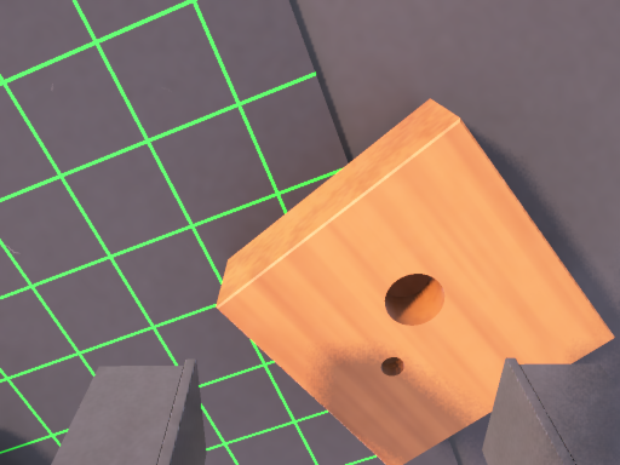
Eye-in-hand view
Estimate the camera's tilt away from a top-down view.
24°
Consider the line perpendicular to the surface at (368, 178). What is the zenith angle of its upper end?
90°
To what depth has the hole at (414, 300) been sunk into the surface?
0.014 meters
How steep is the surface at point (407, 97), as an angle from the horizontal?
0°
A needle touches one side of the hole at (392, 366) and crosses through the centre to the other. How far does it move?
0.006 meters
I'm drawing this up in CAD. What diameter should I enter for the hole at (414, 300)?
0.015 meters
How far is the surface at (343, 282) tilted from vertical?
90°
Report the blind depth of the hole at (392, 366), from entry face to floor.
0.005 meters
